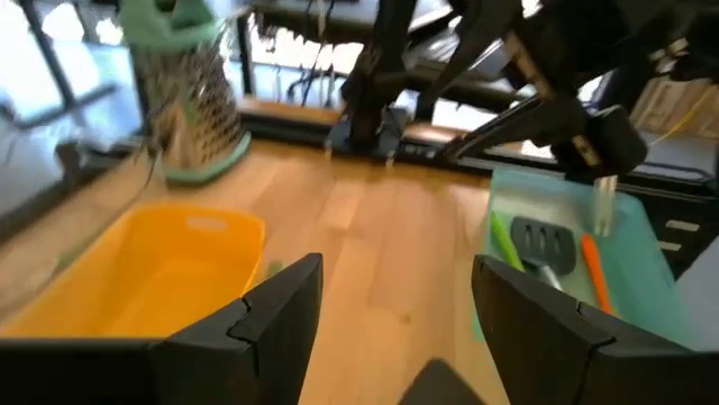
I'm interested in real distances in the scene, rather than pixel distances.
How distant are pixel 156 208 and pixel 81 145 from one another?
0.30 m

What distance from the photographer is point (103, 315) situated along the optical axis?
1.136 ft

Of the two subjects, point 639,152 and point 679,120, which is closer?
point 639,152

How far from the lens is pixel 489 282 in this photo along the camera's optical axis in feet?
0.31

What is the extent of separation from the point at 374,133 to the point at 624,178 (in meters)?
0.43

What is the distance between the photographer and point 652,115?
112.86 inches

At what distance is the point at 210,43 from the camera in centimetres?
49.0

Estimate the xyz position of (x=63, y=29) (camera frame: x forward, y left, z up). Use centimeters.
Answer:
(345.4, 287.2, 169.0)

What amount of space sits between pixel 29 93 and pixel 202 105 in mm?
3207

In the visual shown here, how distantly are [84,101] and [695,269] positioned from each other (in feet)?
11.51

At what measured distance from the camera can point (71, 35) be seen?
3.52m

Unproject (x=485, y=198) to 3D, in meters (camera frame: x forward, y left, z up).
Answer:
(0.573, -0.194, 0.012)

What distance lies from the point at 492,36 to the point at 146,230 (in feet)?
1.22

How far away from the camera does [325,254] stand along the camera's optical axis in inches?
17.80

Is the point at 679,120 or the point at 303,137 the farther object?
the point at 679,120

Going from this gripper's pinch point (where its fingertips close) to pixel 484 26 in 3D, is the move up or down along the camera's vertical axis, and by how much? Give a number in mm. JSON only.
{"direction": "up", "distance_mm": 140}

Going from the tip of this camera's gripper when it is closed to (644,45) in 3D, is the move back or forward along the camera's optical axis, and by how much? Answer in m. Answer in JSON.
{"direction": "forward", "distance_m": 0.099}

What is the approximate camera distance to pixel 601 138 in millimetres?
242

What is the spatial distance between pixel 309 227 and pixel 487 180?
317 mm

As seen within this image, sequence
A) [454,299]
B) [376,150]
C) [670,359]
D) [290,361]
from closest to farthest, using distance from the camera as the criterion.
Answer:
[670,359], [290,361], [454,299], [376,150]

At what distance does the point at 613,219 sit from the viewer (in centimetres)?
49.0

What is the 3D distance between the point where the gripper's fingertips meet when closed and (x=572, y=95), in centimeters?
21.6

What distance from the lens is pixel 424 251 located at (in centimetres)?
47.1

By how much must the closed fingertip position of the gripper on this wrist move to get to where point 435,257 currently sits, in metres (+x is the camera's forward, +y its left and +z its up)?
(0.355, -0.082, -0.046)

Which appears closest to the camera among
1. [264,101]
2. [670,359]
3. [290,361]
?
[670,359]

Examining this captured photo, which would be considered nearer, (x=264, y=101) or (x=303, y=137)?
(x=303, y=137)

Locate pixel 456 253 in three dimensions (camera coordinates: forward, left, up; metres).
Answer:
(0.471, -0.122, -0.061)
